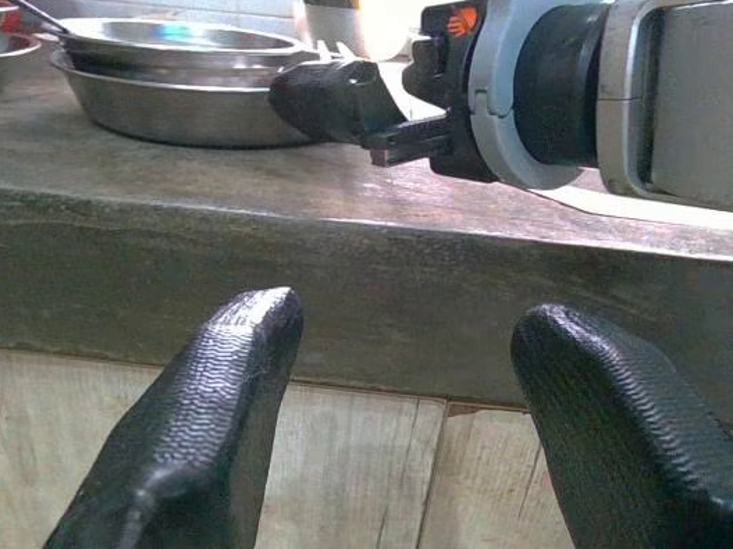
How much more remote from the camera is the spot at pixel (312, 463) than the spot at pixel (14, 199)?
~0.084 meters.
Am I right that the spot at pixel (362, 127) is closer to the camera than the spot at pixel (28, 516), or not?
Yes.
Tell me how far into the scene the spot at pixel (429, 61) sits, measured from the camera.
~0.189 meters.
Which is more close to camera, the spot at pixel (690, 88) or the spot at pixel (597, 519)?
The spot at pixel (597, 519).
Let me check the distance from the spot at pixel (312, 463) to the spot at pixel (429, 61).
~0.210 meters.
